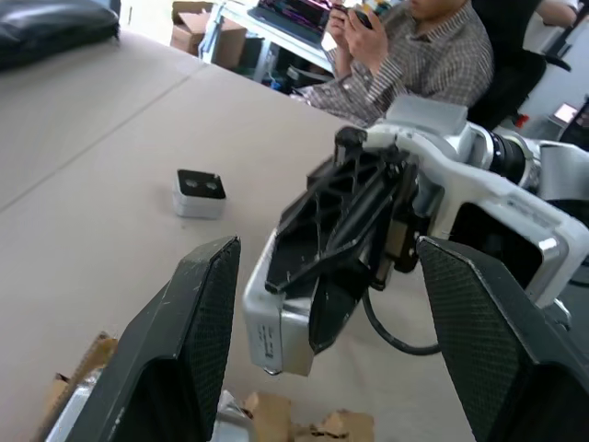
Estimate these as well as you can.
Give a pixel on a person, and its distance along the optical axis in meters. Write "null" for anything that's not in the picture.
(415, 46), 0.96 metres
